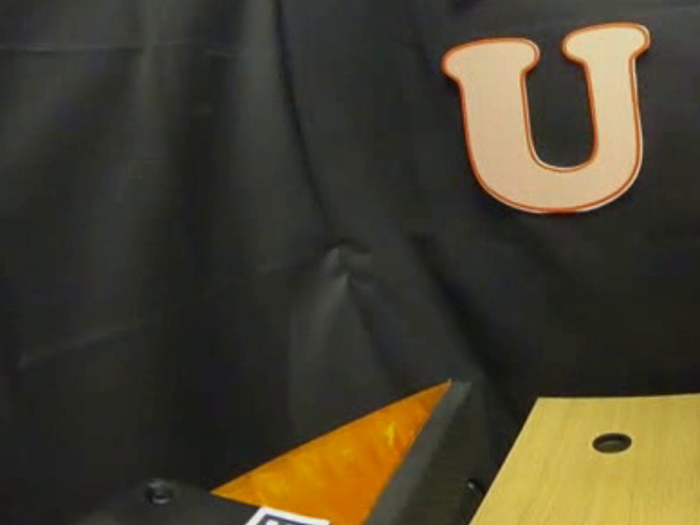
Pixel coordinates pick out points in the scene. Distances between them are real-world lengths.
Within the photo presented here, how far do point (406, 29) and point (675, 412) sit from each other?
859 millimetres

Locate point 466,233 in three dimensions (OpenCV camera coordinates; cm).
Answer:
(20.2, -5.8, 100.1)

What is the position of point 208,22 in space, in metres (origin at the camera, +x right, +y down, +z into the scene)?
(-0.250, -0.384, 0.831)

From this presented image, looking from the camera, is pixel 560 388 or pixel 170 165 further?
pixel 560 388

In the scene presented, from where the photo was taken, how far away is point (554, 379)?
102.3 cm

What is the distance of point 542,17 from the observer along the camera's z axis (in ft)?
2.597

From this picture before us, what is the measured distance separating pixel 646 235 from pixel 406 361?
52.0 cm

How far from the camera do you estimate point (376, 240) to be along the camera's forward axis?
3.402 ft

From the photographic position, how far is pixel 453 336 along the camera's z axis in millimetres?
1096

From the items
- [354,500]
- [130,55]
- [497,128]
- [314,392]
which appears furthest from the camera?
[314,392]

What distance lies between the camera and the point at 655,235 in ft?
2.696

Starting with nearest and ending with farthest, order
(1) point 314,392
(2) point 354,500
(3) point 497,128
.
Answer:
(2) point 354,500, (3) point 497,128, (1) point 314,392

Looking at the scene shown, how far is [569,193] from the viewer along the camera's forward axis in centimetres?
87.2

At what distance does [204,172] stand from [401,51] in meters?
0.404

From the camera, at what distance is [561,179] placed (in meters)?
0.869

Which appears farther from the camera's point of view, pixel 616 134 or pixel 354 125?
pixel 354 125

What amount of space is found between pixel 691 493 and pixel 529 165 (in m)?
0.619

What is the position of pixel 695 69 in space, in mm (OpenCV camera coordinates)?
(495, -316, 697)

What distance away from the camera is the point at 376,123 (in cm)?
97.6

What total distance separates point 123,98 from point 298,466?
74.4 cm

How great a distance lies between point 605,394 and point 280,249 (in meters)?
0.634

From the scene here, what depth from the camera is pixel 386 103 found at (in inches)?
38.10

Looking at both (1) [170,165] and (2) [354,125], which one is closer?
(1) [170,165]
